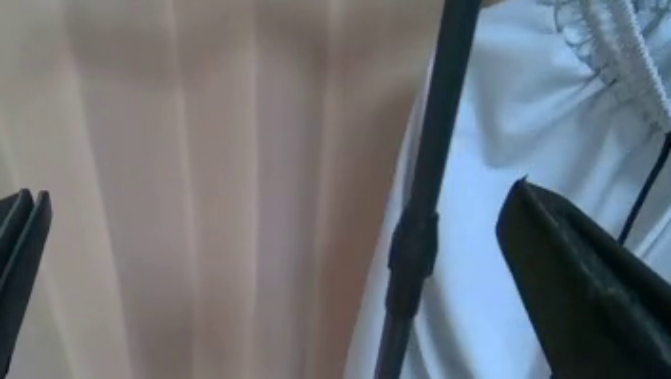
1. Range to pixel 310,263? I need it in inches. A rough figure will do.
29
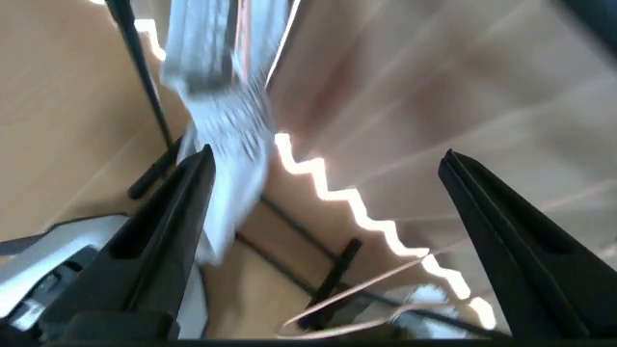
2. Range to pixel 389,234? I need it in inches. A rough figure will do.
50
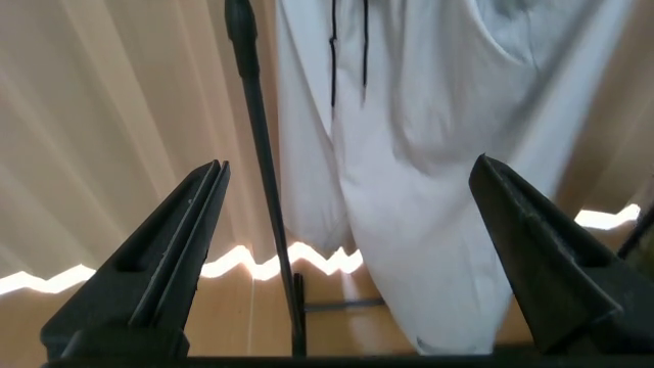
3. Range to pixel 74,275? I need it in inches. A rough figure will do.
38
